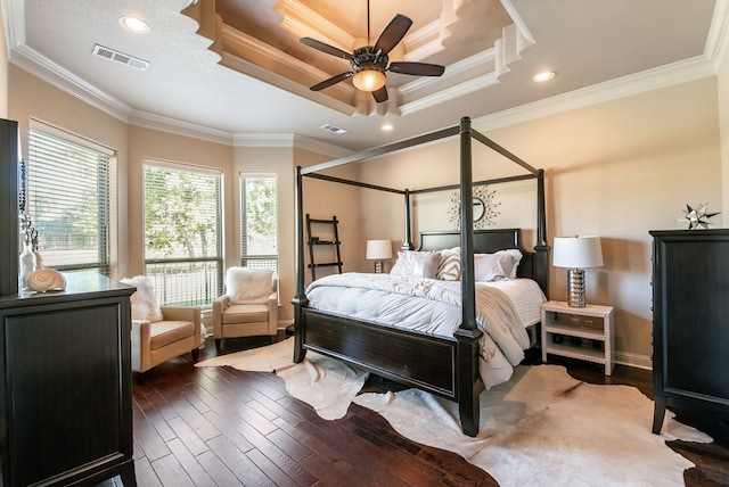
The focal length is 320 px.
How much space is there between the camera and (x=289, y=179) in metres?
4.88

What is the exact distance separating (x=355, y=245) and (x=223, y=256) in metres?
2.23

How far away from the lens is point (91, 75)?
10.1ft

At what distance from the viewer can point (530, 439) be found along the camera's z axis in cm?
206

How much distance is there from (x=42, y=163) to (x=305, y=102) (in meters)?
2.59

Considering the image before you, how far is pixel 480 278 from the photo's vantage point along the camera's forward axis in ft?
12.0

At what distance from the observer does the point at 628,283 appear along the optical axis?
3275mm

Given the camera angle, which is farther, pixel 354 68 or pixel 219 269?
pixel 219 269

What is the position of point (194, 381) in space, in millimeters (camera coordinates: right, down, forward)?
(-1627, 1322, 3041)

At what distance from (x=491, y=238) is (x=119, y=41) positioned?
4.25m

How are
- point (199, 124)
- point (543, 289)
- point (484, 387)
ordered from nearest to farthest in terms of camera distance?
point (484, 387) → point (543, 289) → point (199, 124)

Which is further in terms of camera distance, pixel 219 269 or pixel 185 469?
pixel 219 269

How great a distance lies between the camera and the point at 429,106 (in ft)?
12.8

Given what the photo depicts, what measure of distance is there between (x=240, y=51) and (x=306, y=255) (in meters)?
2.91

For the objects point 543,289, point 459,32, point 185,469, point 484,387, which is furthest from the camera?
point 543,289

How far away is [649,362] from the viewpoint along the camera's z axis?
10.4ft

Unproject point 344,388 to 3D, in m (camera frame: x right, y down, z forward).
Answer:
(-0.18, 1.29, 2.84)

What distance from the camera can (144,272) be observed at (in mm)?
4062

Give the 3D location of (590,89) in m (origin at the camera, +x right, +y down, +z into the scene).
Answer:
(2.44, -1.67, 3.44)

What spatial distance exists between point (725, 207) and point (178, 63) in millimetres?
5005

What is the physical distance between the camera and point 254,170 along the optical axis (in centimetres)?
486

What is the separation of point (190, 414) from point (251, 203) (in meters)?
3.16

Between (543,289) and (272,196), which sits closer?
(543,289)
